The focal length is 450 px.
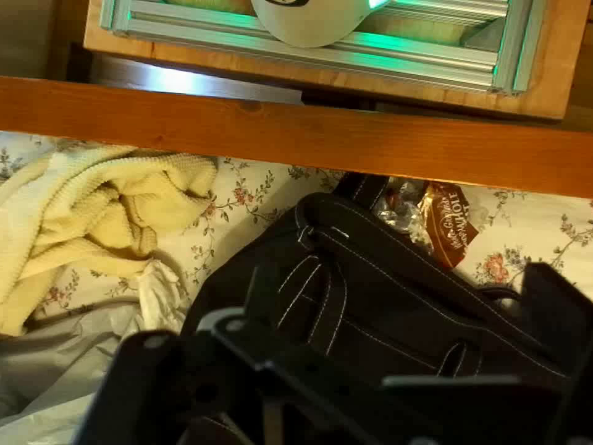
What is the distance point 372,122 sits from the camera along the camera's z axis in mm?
456

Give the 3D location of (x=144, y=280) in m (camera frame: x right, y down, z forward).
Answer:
(-0.195, 0.075, 0.593)

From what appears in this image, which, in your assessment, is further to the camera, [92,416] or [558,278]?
[558,278]

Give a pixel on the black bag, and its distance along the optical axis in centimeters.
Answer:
[389,309], 52.9 centimeters

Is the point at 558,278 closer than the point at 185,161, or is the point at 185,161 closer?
the point at 558,278

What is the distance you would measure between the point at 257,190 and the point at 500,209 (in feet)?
0.986

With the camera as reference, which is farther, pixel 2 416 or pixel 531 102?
pixel 2 416

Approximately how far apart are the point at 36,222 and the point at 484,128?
509mm

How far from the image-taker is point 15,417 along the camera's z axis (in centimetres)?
53.8

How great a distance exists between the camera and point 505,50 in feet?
1.451

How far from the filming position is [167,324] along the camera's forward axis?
1.912 ft

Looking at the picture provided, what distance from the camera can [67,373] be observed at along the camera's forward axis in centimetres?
58.0

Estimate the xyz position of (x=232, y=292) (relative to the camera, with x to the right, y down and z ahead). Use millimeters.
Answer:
(-73, 80, 523)

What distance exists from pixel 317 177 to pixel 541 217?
0.906 ft

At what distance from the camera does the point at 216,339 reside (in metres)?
0.113

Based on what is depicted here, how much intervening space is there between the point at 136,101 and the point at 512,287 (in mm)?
478

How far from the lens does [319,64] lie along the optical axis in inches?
18.75

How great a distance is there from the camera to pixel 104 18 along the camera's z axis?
50.7 cm
